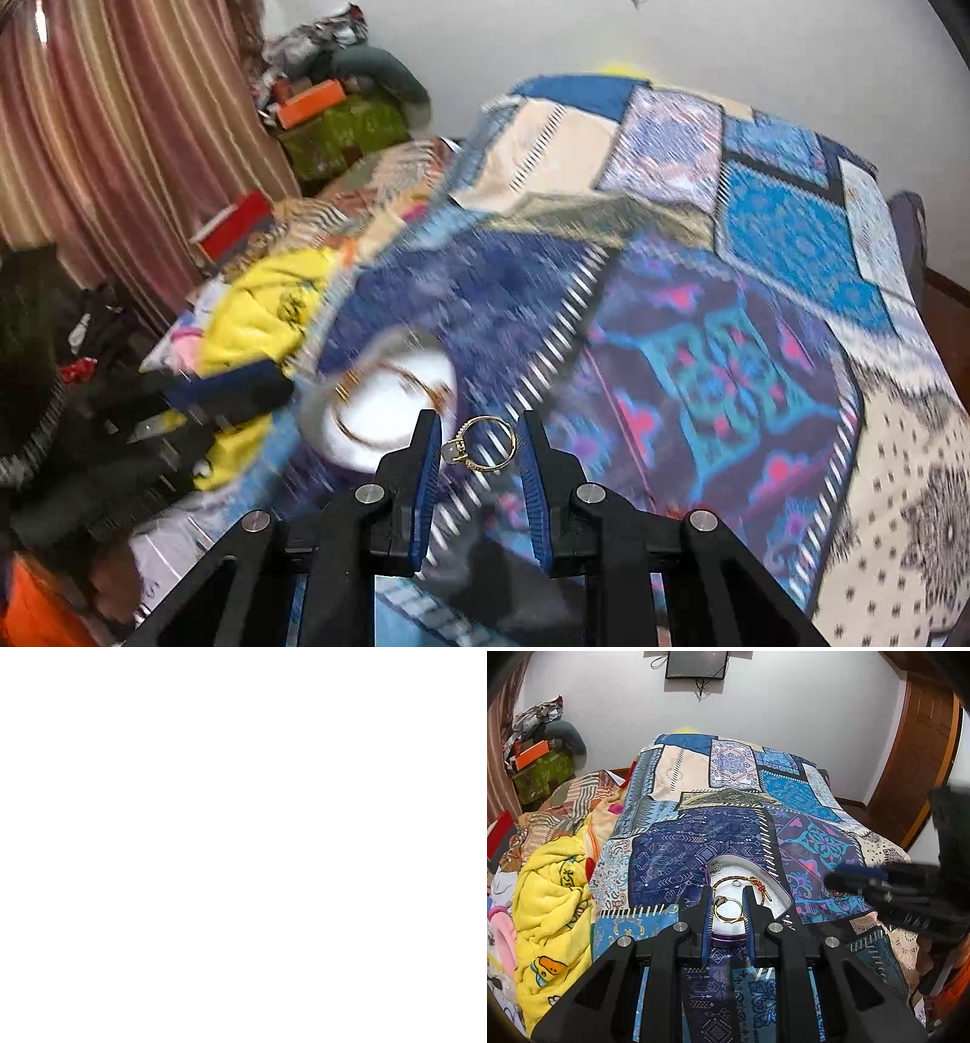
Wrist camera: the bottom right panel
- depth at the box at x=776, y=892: 19.5 cm.
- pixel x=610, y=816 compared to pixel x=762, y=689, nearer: Pixel x=610, y=816.
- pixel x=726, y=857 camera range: 21.7 cm.
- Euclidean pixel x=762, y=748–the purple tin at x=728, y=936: 80.5 cm.
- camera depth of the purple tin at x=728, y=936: 15.5 cm.
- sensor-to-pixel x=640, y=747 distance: 118.1 cm.
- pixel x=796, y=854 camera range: 27.4 cm.
